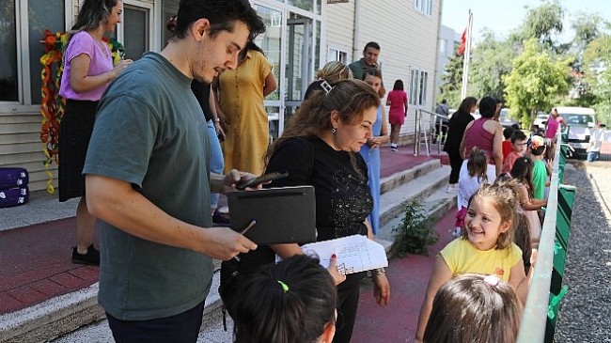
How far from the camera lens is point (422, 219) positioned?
6.51m

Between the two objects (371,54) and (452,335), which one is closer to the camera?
(452,335)

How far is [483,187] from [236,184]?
1907mm

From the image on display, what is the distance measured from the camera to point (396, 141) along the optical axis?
515 inches

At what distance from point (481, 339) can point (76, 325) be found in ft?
6.98

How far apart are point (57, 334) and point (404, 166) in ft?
24.8

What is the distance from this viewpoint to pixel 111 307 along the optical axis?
1528mm

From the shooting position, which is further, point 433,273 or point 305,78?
point 305,78

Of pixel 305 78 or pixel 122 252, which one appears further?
pixel 305 78

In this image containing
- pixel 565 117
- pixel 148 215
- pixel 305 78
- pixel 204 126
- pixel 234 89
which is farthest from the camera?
pixel 565 117

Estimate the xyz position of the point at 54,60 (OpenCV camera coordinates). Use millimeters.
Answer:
(-2342, -1037, 4797)

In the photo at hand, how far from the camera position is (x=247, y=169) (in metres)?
4.18

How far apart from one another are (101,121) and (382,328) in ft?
10.1

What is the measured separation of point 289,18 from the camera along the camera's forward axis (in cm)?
837

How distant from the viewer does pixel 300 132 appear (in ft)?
7.39

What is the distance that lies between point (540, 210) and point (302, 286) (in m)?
4.63

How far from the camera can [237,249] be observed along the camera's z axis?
141 cm

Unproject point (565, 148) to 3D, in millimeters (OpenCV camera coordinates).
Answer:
(5399, -488, 10656)

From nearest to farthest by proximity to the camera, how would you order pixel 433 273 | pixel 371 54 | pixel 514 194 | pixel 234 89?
pixel 433 273, pixel 514 194, pixel 234 89, pixel 371 54

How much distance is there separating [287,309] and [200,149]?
55 centimetres

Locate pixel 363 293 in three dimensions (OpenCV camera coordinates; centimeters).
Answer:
(51, 107, 450)

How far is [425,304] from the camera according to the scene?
268 cm

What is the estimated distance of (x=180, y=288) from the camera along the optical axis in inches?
61.7
